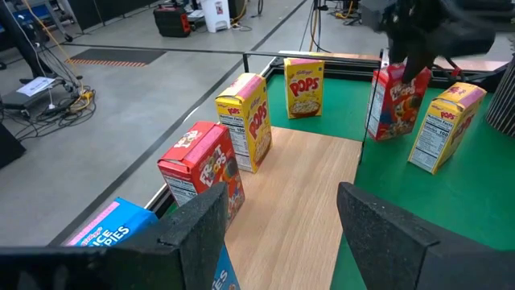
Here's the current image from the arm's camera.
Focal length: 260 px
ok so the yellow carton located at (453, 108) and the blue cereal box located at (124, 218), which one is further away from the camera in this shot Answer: The yellow carton
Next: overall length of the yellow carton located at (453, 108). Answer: 13.7 centimetres
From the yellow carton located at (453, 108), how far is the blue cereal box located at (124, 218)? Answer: 40.2 centimetres
